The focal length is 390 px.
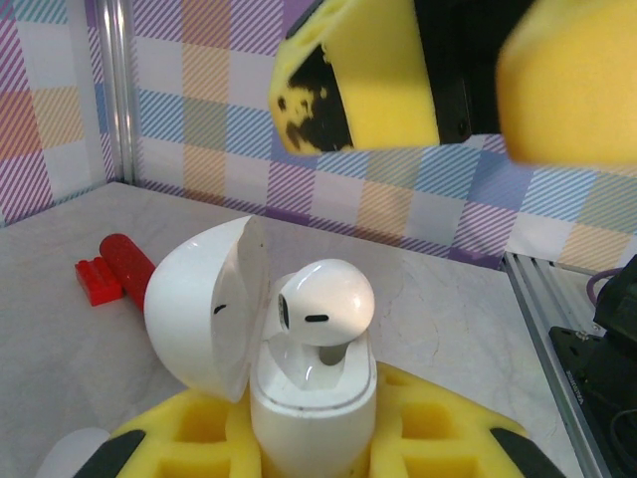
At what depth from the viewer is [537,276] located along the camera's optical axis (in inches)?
24.02

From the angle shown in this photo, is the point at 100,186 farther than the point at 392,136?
Yes

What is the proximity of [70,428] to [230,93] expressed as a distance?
0.561 metres

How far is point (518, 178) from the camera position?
62.7cm

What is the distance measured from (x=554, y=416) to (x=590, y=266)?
1.297 feet

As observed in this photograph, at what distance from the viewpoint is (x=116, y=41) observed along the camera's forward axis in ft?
2.190

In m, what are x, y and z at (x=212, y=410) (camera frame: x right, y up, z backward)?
(-0.017, -0.029, -0.067)

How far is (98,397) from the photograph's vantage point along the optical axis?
0.319 m

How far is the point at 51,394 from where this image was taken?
12.45 inches

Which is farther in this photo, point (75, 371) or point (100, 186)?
point (100, 186)

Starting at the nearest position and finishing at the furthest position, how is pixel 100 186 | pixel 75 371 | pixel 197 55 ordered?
pixel 75 371 < pixel 197 55 < pixel 100 186

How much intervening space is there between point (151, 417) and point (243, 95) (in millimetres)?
685

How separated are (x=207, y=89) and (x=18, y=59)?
0.270 m

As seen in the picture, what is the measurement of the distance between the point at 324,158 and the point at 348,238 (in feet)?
0.501

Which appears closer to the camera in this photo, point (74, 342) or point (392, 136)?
point (392, 136)

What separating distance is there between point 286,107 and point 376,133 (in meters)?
0.029

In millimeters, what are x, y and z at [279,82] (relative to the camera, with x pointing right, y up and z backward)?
(-8, 36, -88)

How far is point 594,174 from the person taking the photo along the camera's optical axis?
59.7cm

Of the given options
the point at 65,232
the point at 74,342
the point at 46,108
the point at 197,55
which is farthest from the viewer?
the point at 197,55

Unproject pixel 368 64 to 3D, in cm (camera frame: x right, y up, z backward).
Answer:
(1.4, 4.5, -9.9)

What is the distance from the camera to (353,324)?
0.206 feet

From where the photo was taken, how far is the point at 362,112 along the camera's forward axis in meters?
0.100

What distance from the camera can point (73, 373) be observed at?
337 mm
